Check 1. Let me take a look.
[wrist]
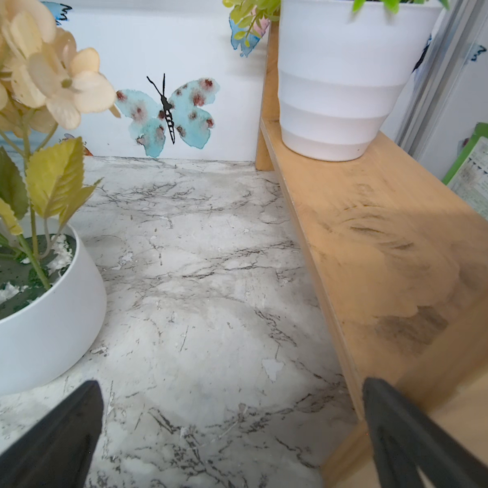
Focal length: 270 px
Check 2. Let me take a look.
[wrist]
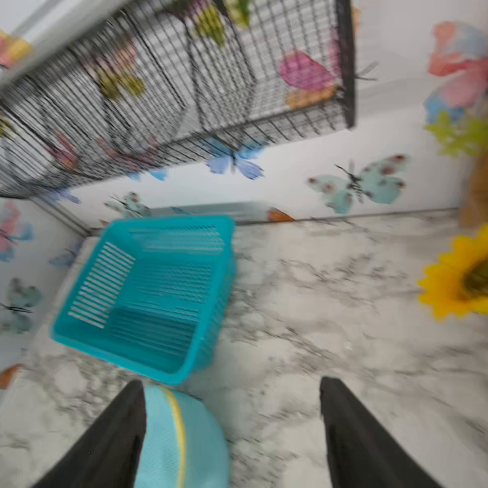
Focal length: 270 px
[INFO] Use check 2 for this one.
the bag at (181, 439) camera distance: 30 cm
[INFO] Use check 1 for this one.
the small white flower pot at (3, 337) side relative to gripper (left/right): Left
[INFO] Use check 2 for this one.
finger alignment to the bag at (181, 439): Left by 5 cm, then down by 23 cm
